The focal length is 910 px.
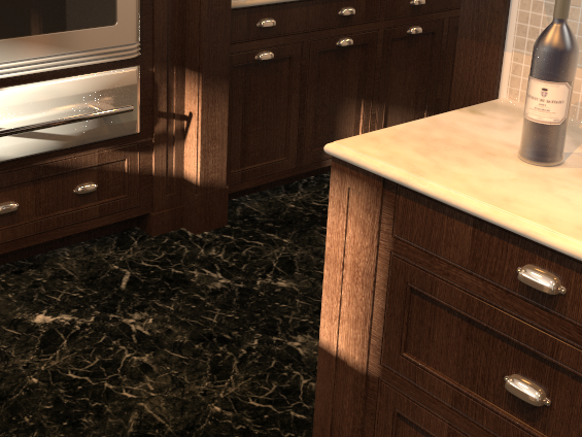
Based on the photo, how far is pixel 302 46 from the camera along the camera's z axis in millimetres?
3764

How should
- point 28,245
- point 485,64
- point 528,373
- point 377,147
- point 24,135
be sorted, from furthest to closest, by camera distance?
point 28,245
point 24,135
point 485,64
point 377,147
point 528,373

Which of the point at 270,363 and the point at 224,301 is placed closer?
the point at 270,363

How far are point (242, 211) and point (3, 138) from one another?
1.17 meters

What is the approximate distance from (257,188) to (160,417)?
5.38ft

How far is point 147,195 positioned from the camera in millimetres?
3517

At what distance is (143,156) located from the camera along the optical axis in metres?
3.44

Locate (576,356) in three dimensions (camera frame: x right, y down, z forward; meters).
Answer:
(0.50, 0.24, 1.67)

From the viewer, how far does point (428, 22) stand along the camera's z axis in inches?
168

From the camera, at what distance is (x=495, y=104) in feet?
7.59

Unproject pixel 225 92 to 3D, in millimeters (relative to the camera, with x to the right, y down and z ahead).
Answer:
(-253, -485, 3463)

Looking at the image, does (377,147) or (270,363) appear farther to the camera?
(270,363)

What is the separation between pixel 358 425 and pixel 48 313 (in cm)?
129

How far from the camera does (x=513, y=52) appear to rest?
232cm

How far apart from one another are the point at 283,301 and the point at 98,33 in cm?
113

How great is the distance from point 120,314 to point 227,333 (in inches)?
14.5

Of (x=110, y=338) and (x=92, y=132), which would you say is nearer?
(x=110, y=338)

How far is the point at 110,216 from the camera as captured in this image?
3435 mm

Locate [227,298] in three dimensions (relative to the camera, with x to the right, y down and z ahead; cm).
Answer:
(-22, 27, 318)

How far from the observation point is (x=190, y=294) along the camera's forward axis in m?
3.19

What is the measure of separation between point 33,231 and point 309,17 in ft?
4.68

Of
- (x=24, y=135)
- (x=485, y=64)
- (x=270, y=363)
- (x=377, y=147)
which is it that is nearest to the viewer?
(x=377, y=147)

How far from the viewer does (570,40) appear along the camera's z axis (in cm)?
182
